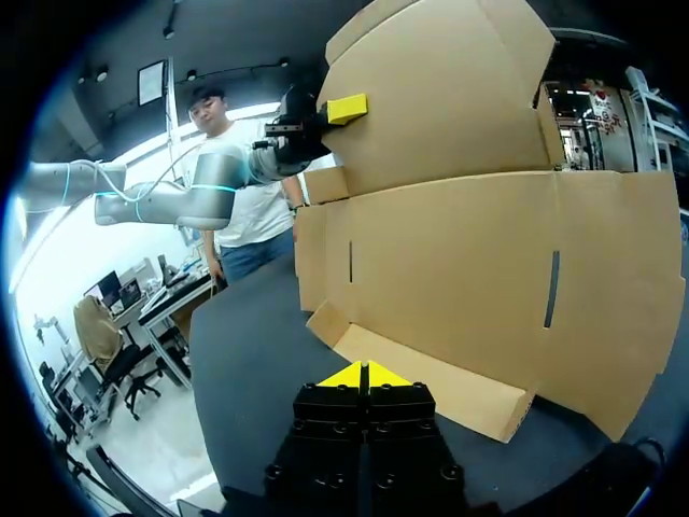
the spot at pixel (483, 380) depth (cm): 14.3
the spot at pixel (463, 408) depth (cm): 13.0
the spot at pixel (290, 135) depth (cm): 22.9
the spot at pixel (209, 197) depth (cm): 33.9
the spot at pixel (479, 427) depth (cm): 11.2
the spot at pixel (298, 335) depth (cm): 27.9
